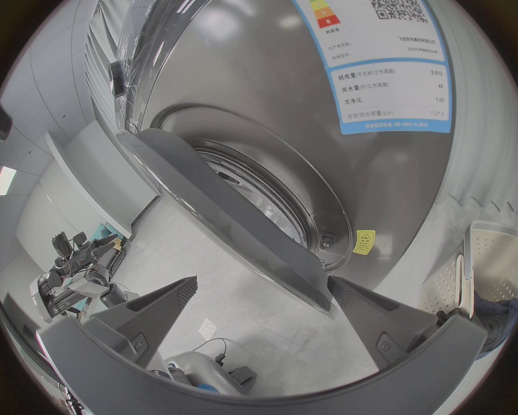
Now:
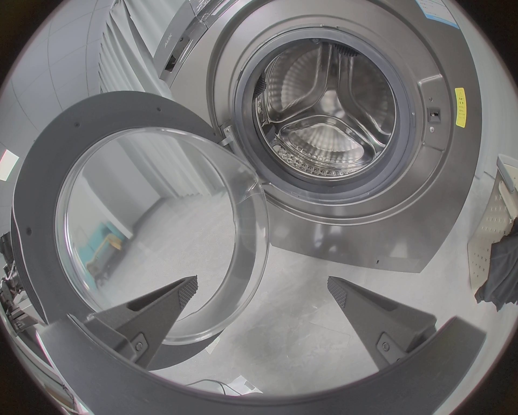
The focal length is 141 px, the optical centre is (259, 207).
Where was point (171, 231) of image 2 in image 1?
[167, 234]
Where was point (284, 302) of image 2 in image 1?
[249, 307]
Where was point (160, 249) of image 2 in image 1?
[158, 251]
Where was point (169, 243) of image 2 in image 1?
[165, 245]
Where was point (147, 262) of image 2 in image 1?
[147, 262]
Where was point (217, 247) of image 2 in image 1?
[205, 253]
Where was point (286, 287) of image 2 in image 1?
[252, 295]
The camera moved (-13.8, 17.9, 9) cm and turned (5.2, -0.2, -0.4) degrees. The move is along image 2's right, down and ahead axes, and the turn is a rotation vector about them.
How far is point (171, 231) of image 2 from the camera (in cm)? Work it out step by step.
In image 1: (167, 234)
Lens distortion: too large to triangulate
Depth by eye ≈ 136.7 cm
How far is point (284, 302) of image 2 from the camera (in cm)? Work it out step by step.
In image 1: (249, 307)
Lens distortion: too large to triangulate
Depth by eye ≈ 44.1 cm
